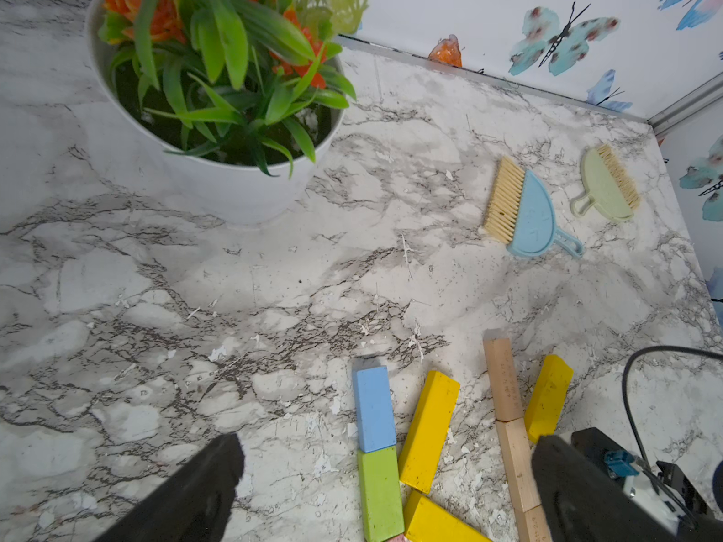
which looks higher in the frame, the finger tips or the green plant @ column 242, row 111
the green plant @ column 242, row 111
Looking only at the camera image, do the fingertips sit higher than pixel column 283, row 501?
yes
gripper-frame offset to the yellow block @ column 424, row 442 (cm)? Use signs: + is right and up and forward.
(+3.5, -15.4, +11.3)
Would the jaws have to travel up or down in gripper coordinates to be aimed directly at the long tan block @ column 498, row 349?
down
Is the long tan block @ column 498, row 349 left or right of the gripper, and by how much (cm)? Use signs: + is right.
+11.8
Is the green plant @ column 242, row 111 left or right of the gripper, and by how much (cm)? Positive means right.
-6.3
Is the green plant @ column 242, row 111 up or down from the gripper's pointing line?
up
